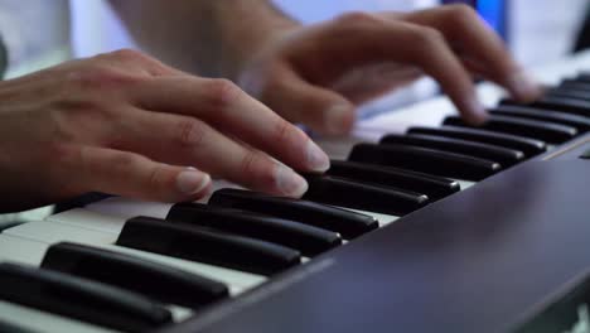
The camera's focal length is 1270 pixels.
Seen from the camera, the spot at (303, 51) lies at a depth of 0.885 m.
Between the black key at (134, 275) and the spot at (264, 151), the one that comes first in depth is the black key at (134, 275).
Measured from the camera, the white key at (110, 240) is 0.599 m away.
The z-distance from the camera to the spot at (14, 119) is 0.670 m.
The straight-line distance between the black key at (134, 275) and the white key at (110, 240) is 0.068 m.
Measured from the camera, the spot at (93, 106) is 0.676 m away.
